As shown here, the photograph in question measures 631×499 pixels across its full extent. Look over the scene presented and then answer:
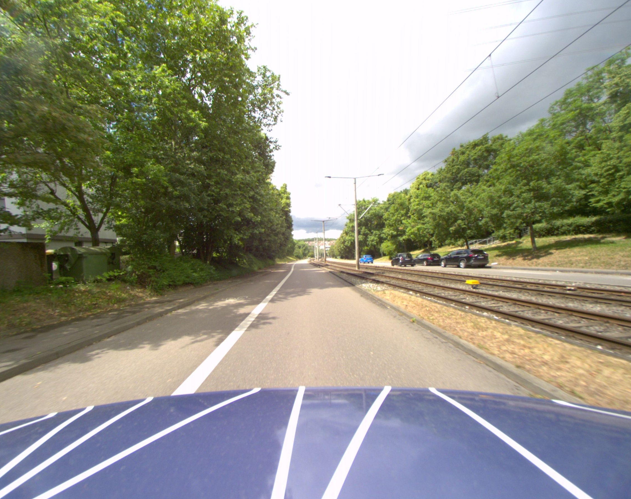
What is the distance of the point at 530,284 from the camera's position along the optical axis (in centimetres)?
1100

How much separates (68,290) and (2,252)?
169 cm

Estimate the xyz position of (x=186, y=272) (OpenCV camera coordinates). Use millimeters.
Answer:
(-6666, 1191, 12598)

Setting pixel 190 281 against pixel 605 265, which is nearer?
pixel 190 281

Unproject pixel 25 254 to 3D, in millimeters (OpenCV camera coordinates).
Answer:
(-8048, 144, 6595)

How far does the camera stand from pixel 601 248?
18.0 meters

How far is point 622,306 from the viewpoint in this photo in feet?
22.6

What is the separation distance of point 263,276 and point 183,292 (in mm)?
11399

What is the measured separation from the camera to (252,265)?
101 feet

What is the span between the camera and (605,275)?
14.1m

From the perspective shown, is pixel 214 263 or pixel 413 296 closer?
pixel 413 296

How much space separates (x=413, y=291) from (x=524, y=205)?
1729 cm

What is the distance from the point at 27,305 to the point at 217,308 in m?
4.72

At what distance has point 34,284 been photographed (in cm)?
675

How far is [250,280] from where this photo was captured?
18.6 m

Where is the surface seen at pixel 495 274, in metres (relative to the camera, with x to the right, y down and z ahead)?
(10.93, 1.59, 16.06)

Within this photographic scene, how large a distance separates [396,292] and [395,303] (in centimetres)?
304

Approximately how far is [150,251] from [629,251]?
26554mm

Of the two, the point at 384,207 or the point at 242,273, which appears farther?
the point at 384,207

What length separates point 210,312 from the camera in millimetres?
8009

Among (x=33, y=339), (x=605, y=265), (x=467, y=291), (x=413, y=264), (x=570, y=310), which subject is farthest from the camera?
(x=413, y=264)

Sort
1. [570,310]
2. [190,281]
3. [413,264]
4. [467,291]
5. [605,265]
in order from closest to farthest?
[570,310]
[467,291]
[190,281]
[605,265]
[413,264]

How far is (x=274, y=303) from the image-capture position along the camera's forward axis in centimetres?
931
